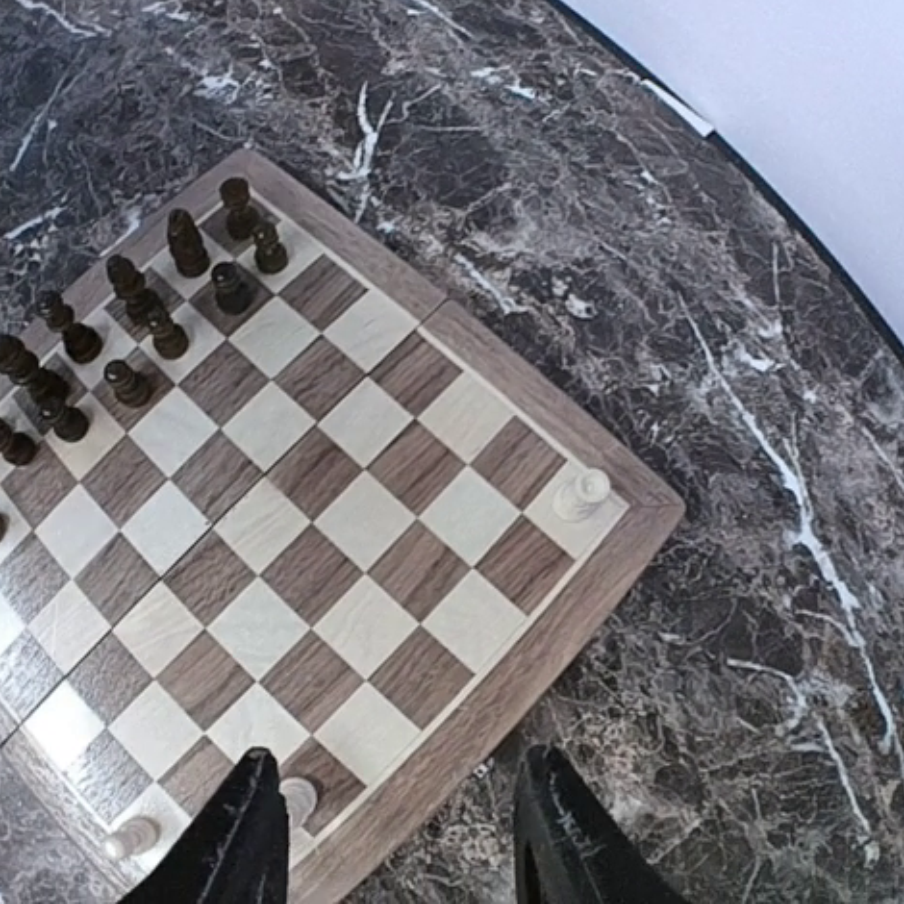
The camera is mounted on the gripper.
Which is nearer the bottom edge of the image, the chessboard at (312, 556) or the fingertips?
The fingertips are closer to the bottom edge than the chessboard at (312, 556).
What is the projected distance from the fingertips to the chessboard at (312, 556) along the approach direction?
Roughly 15.3 centimetres.
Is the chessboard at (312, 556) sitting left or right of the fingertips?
I'd say left.
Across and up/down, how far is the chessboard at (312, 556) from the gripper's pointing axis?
The gripper should go 3.6 centimetres left and 6.5 centimetres down.
